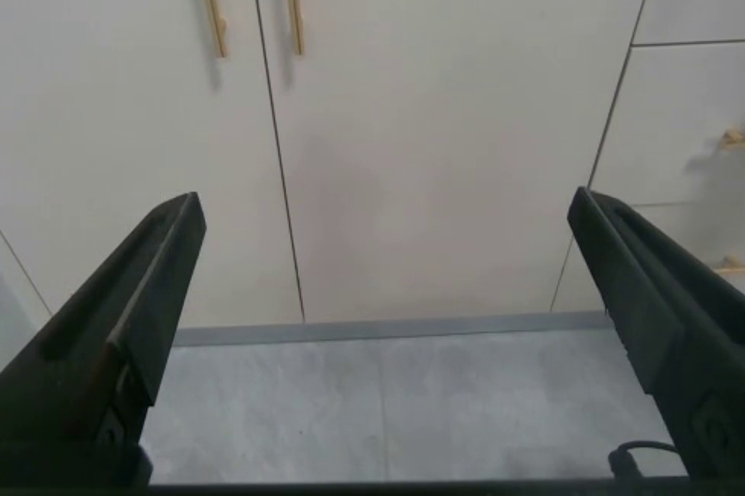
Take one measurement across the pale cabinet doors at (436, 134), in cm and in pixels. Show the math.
Actual size ≈ 40.2 cm
Endpoints: (282, 134), (599, 134)
Size in the image = 599 - 282 = 317 px
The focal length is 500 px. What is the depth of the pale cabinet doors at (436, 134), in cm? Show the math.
Depth = focal length * actual size / size in the image = 500 * 40.2 / 317 = 63.4 cm
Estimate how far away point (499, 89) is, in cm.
58.7
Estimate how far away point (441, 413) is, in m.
0.815
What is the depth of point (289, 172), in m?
0.650
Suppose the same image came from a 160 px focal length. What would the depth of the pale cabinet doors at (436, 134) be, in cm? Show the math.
Depth = focal length * actual size / size in the image = 160 * 40.2 / 317 = 20.3 cm
